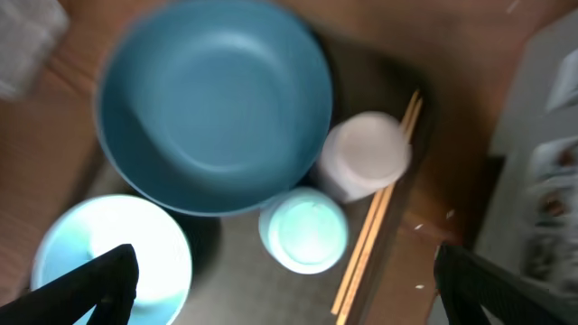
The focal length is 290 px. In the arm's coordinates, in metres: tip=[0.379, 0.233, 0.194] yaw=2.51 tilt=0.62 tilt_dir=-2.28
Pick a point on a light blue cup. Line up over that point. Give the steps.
Light blue cup: pixel (303, 229)
Spot straight below the gripper: (277, 241)
Offset right in the picture ≈ 0.019 m
Offset up in the picture ≈ 0.009 m
Picture right, in the arm's axes = (cos(yaw), sin(yaw)) = (cos(2.51), sin(2.51)) = (-0.807, 0.590)
Picture up, in the arm's axes = (-sin(yaw), cos(yaw)) = (-0.590, -0.807)
Move = offset right × picture right + offset up × picture up = 0.019 × (-0.807, 0.590) + 0.009 × (-0.590, -0.807) = (-0.021, 0.004) m
Goal = tip + move = (0.379, 0.233) + (-0.021, 0.004) = (0.358, 0.237) m
Distance to move = √((-0.021)² + 0.004²) = 0.021 m
Lined up to begin with (within 0.02 m)? 0.021 ≥ 0.02, so no
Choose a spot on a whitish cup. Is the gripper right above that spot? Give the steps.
Whitish cup: pixel (367, 154)
Spot straight below the gripper: (277, 241)
Offset right in the picture ≈ 0.066 m
Offset up in the picture ≈ 0.063 m
Picture right, in the arm's axes = (cos(yaw), sin(yaw)) = (cos(2.51), sin(2.51)) = (-0.807, 0.590)
Picture up, in the arm's axes = (-sin(yaw), cos(yaw)) = (-0.590, -0.807)
Move = offset right × picture right + offset up × picture up = 0.066 × (-0.807, 0.590) + 0.063 × (-0.590, -0.807) = (-0.090, -0.012) m
Goal = tip + move = (0.379, 0.233) + (-0.090, -0.012) = (0.289, 0.221) m
Distance to move = √((-0.090)² + (-0.012)²) = 0.091 m
Lined up (within 0.02 m)? 0.091 ≥ 0.02, so no
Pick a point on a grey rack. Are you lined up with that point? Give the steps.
Grey rack: pixel (551, 162)
Spot straight below the gripper: (277, 241)
Offset right in the picture ≈ 0.232 m
Offset up in the picture ≈ 0.063 m
Picture right, in the arm's axes = (cos(yaw), sin(yaw)) = (cos(2.51), sin(2.51)) = (-0.807, 0.590)
Picture up, in the arm's axes = (-sin(yaw), cos(yaw)) = (-0.590, -0.807)
Move = offset right × picture right + offset up × picture up = 0.232 × (-0.807, 0.590) + 0.063 × (-0.590, -0.807) = (-0.224, 0.086) m
Goal = tip + move = (0.379, 0.233) + (-0.224, 0.086) = (0.155, 0.319) m
Distance to move = √((-0.224)² + 0.086²) = 0.240 m
Lined up (within 0.02 m)? 0.240 ≥ 0.02, so no
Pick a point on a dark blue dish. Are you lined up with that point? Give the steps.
Dark blue dish: pixel (212, 107)
Spot straight below the gripper: (277, 241)
Offset right in the picture ≈ -0.066 m
Offset up in the picture ≈ 0.128 m
Picture right, in the arm's axes = (cos(yaw), sin(yaw)) = (cos(2.51), sin(2.51)) = (-0.807, 0.590)
Picture up, in the arm's axes = (-sin(yaw), cos(yaw)) = (-0.590, -0.807)
Move = offset right × picture right + offset up × picture up = -0.066 × (-0.807, 0.590) + 0.128 × (-0.590, -0.807) = (-0.022, -0.142) m
Goal = tip + move = (0.379, 0.233) + (-0.022, -0.142) = (0.357, 0.091) m
Distance to move = √((-0.022)² + (-0.142)²) = 0.144 m
Lined up (within 0.02 m)? 0.144 ≥ 0.02, so no
